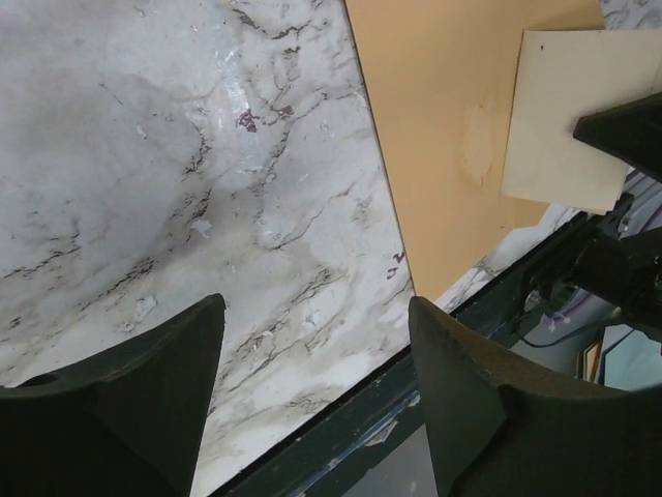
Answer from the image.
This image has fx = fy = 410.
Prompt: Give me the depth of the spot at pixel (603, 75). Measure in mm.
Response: Roughly 221 millimeters

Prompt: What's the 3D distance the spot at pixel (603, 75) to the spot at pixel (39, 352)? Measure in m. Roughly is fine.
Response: Roughly 0.30 meters

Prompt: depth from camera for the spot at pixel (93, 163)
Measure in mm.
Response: Roughly 132 millimeters

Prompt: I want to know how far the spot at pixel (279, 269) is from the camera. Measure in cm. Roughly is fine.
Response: Roughly 20 centimeters

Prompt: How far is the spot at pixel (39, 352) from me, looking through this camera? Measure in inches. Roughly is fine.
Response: Roughly 6 inches

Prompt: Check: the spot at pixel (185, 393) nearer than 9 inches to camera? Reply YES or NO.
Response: YES

